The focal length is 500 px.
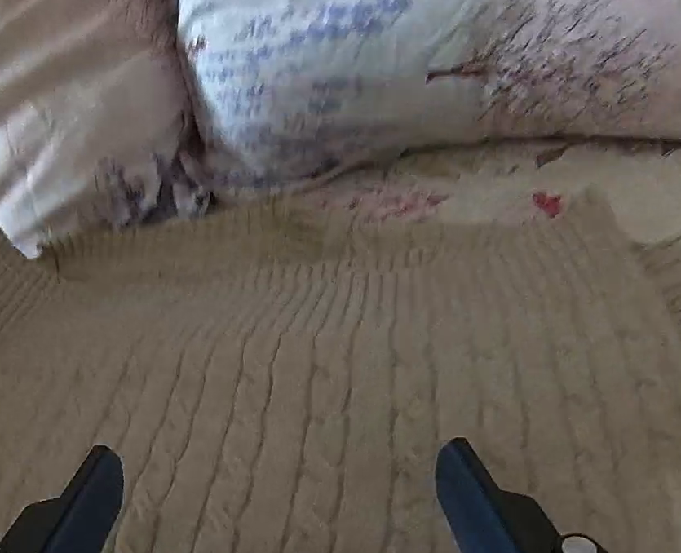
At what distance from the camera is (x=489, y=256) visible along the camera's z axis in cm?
21.5

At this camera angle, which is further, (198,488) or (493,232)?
(493,232)

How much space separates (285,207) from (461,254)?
9.8 cm

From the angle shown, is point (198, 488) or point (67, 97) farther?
point (67, 97)

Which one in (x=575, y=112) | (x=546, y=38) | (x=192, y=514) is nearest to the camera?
(x=192, y=514)

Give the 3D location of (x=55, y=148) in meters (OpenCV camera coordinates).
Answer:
(-0.171, -0.082, 0.265)

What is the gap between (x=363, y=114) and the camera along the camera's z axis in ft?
0.883

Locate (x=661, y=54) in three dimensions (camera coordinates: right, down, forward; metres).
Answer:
(0.179, -0.123, 0.214)

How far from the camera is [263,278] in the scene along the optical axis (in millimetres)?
237

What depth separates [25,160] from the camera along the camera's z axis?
0.264m

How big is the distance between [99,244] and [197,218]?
0.068 meters

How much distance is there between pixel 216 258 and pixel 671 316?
21.8 cm

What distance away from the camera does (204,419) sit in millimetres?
164

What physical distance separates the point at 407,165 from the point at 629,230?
13.6cm

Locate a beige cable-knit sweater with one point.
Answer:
(282, 409)

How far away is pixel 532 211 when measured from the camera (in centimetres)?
24.2

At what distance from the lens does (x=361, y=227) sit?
245 millimetres

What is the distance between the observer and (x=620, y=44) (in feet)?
0.712
